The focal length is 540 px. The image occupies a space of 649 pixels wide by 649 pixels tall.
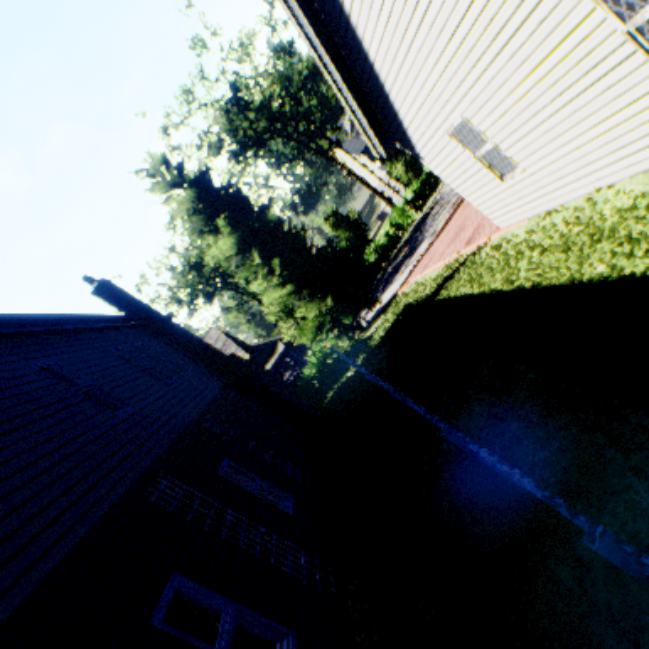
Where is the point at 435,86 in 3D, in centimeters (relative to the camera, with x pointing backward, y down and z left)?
(-994, -404, -202)

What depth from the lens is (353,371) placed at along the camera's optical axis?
68.4 ft

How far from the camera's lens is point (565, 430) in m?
5.33

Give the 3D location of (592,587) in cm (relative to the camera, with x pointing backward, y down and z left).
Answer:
(-376, 208, -212)

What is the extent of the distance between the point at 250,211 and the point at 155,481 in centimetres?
2451

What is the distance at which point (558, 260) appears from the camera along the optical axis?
8.07 meters

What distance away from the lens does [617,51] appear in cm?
642

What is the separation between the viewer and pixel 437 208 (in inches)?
1627

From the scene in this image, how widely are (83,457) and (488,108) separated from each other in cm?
819

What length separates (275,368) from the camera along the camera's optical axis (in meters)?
59.8

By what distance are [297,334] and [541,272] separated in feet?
92.6

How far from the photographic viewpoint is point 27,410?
26.3 ft

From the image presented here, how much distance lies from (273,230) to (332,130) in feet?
82.7

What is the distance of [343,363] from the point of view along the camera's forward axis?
26005 mm

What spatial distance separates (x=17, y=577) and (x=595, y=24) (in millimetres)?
8101

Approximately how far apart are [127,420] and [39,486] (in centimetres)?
361

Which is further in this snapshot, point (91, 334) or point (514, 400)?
point (91, 334)

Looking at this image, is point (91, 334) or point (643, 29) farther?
point (91, 334)

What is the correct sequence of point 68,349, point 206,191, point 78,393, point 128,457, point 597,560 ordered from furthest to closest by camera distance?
point 206,191, point 68,349, point 78,393, point 128,457, point 597,560

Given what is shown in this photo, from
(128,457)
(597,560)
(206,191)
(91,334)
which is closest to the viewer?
(597,560)

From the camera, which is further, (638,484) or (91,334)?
(91,334)

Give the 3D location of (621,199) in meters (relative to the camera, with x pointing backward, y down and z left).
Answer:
(-7.91, -1.86, -4.49)

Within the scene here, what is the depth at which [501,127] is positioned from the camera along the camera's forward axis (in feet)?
31.3
